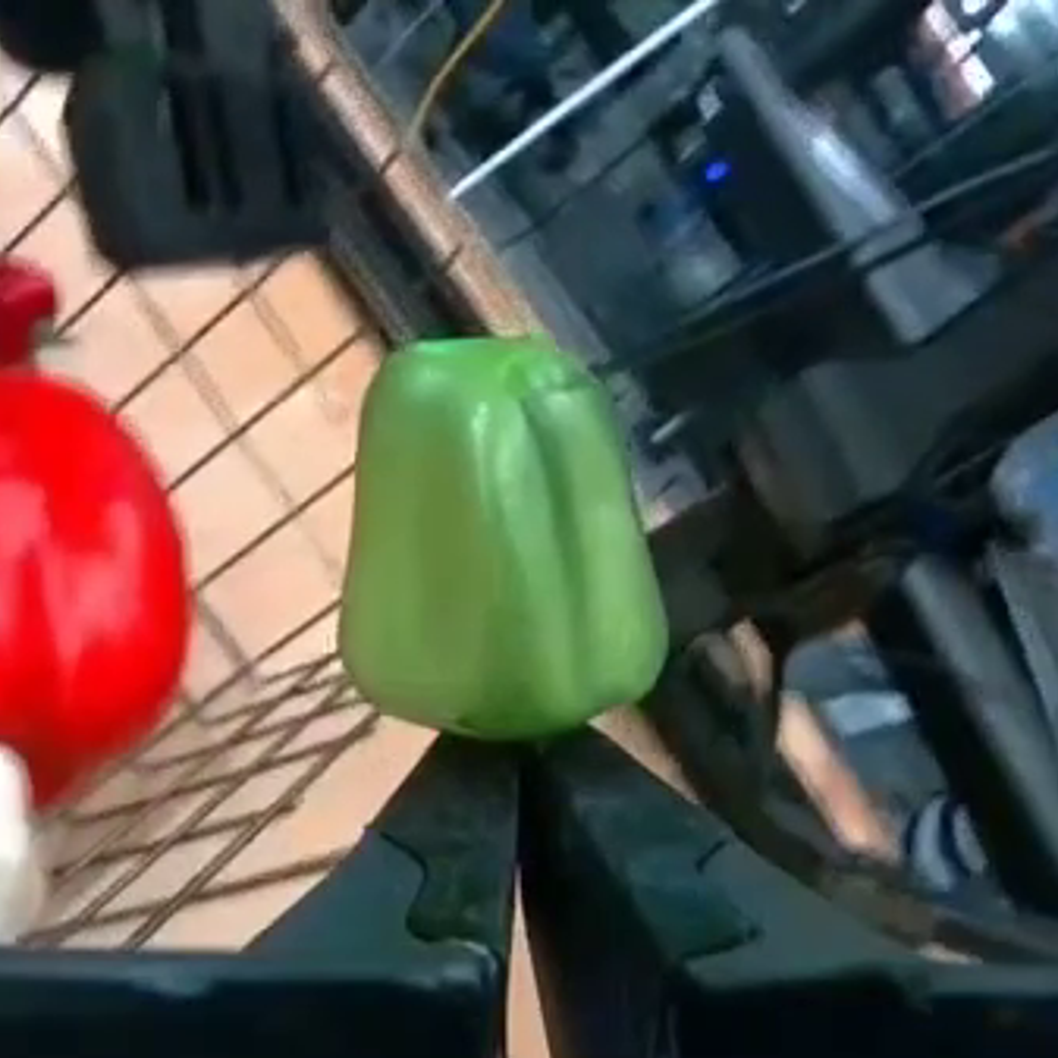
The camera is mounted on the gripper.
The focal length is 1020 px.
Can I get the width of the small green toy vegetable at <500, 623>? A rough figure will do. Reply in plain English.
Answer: The small green toy vegetable at <500, 623> is roughly 3 cm across.
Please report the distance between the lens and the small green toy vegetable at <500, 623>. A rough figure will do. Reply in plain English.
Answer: The estimated depth of the small green toy vegetable at <500, 623> from the camera is 9 cm.
